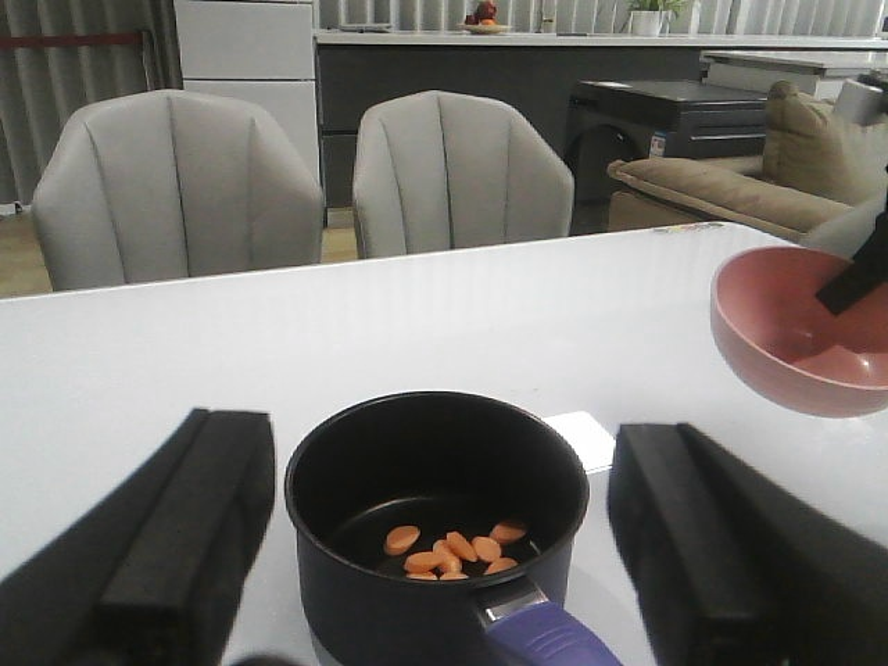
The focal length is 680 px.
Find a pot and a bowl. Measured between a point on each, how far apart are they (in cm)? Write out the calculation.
Pot: pixel (436, 461), depth ≈ 47.0 cm
Bowl: pixel (819, 361), depth ≈ 45.7 cm
Offset in the image plane ≈ 26.5 cm
Depth offset = 47.0 − 45.7 = 1.3 cm
Straight-line distance = √(offset in the image plane² + depth offset²) = √(26.5² + 1.3²) = 26.5 cm
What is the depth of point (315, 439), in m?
0.41
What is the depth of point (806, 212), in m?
1.39
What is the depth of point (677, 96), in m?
1.89
